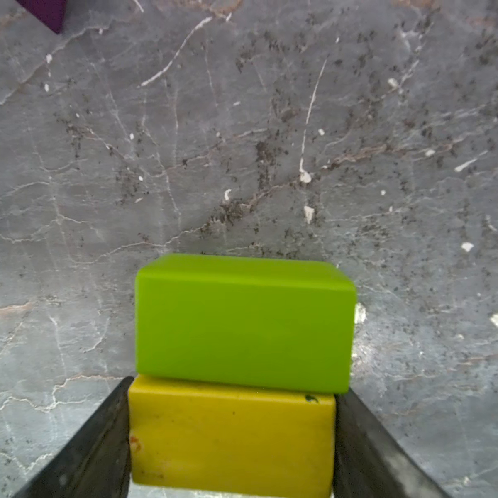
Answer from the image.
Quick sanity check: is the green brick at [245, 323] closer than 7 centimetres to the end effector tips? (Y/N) Y
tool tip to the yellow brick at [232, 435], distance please 20 millimetres
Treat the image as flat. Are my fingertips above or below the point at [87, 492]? above
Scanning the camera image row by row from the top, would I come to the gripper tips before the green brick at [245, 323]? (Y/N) N
